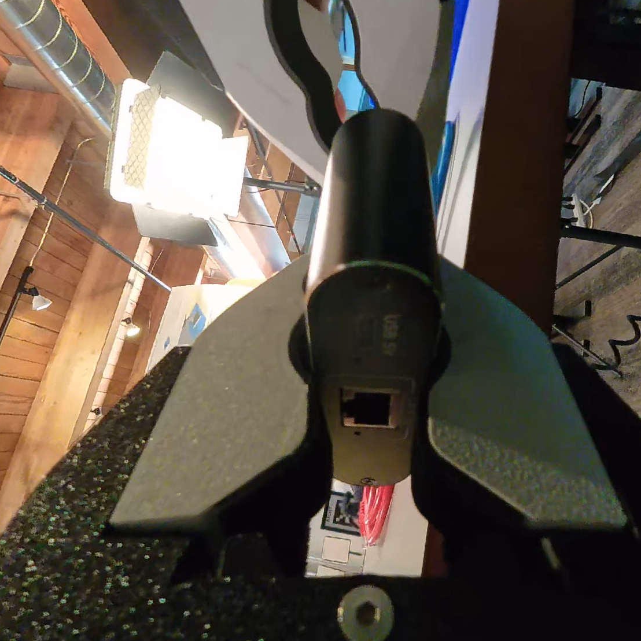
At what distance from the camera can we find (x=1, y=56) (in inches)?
115.86

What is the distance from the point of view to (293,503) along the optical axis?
73mm

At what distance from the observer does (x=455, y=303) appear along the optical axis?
10.2 cm

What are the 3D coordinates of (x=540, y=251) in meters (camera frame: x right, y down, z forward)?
(0.077, -0.024, 0.151)

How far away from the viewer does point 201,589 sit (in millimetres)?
55

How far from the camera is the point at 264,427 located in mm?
78

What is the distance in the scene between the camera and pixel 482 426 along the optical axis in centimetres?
7.4

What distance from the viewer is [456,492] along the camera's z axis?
0.068 meters

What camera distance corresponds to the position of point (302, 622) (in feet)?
0.167

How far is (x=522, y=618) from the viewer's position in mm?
49

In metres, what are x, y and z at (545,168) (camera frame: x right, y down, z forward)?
(0.082, -0.055, 0.157)

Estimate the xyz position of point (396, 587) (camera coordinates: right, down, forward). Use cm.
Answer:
(0.9, 3.0, 5.3)
